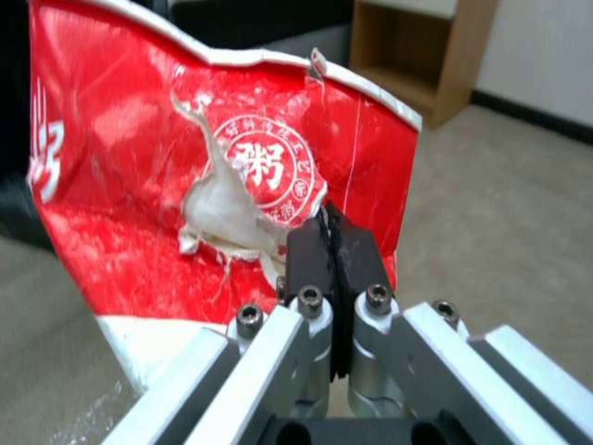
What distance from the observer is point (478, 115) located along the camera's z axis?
1171mm

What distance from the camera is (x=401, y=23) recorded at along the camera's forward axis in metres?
1.337

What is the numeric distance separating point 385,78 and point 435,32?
0.862 feet

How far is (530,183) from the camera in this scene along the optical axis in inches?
33.97

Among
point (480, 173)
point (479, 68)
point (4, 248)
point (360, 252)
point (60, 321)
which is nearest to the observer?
point (360, 252)

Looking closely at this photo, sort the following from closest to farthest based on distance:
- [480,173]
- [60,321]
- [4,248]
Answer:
[60,321]
[4,248]
[480,173]

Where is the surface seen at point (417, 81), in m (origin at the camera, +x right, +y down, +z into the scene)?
(0.486, -0.435, 1.217)

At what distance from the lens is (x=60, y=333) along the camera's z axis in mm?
524

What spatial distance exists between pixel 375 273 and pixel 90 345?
0.575 m

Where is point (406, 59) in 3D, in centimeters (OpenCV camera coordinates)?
(49.8, -56.7, 137.7)

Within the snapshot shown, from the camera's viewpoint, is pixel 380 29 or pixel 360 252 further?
pixel 380 29

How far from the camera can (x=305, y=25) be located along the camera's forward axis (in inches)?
44.42

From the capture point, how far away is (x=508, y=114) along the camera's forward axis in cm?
115.4

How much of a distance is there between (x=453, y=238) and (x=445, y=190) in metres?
0.172

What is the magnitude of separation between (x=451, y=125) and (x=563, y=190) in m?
0.378

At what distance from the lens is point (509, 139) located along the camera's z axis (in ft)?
3.415

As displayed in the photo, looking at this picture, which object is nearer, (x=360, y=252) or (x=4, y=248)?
(x=360, y=252)

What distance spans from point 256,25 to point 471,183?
2.491ft

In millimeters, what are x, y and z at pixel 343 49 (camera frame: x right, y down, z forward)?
(196, -565, 1293)

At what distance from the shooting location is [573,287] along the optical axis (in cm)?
61.2

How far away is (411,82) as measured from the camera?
1204 mm

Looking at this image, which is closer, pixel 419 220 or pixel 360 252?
pixel 360 252

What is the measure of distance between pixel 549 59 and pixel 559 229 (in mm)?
554
